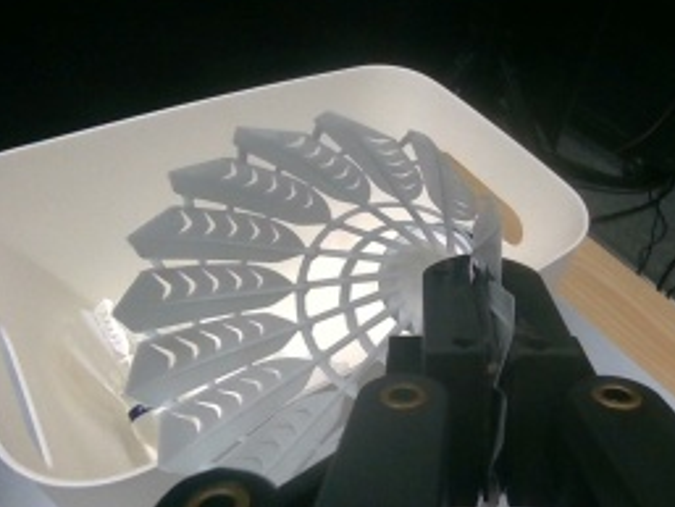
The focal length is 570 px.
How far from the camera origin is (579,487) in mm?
66

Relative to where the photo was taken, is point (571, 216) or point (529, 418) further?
point (571, 216)

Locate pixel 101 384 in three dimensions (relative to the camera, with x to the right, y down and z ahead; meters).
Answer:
(-0.131, 0.074, 0.338)

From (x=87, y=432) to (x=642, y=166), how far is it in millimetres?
1631

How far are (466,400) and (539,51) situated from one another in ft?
4.832

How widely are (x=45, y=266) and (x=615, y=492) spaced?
1.057 feet

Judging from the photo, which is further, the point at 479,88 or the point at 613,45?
the point at 479,88

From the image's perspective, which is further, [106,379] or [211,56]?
[211,56]

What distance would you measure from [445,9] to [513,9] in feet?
0.565

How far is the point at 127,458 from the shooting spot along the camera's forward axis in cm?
31.9

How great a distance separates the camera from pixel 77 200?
1.017ft

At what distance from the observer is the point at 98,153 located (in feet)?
0.987

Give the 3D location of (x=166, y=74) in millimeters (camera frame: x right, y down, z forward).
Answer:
(-342, -365, 1242)

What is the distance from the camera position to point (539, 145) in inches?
58.05

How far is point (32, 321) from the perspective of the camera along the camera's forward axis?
0.308 m

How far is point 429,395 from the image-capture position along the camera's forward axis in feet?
0.235

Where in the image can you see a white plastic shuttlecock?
[258,303]

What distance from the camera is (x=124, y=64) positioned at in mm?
1192
